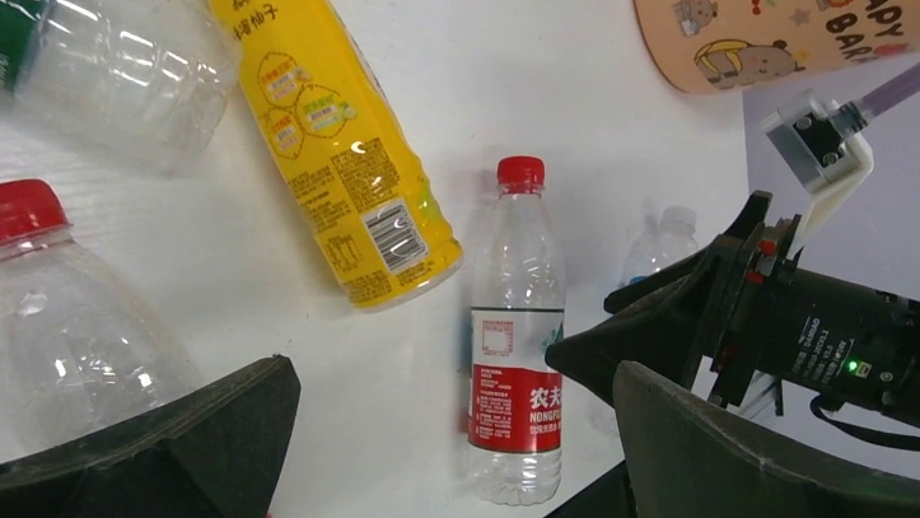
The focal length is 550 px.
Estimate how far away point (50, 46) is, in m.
0.183
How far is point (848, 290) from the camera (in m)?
0.259
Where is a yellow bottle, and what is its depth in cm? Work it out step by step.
Location: (349, 164)
Edges: (278, 164), (389, 107)
Apparent size = √((389 − 278)² + (164 − 107)²) = 125 px
Real size ≈ 5.9 cm
Distance from the camera = focal length × real size ÷ apparent size = 550 × 5.9 ÷ 125 = 26.0 cm
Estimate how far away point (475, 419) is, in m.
0.357
